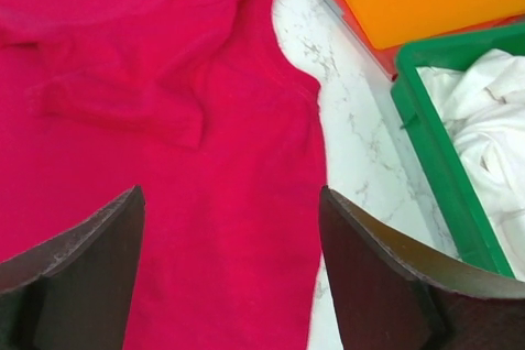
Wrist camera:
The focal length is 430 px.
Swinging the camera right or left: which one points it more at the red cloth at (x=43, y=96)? left
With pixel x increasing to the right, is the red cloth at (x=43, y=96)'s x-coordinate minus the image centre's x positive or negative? negative
